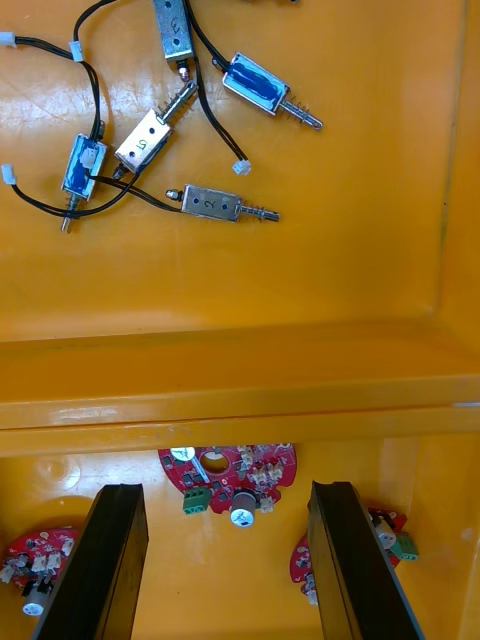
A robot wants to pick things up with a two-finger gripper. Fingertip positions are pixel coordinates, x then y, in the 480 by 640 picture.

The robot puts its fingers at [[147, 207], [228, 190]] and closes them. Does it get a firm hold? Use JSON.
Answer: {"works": false, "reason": "finger_hits_object"}

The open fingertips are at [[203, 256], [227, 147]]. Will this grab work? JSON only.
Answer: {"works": false, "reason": "blocked"}

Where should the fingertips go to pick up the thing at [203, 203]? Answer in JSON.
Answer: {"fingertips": [[199, 148], [207, 254]]}

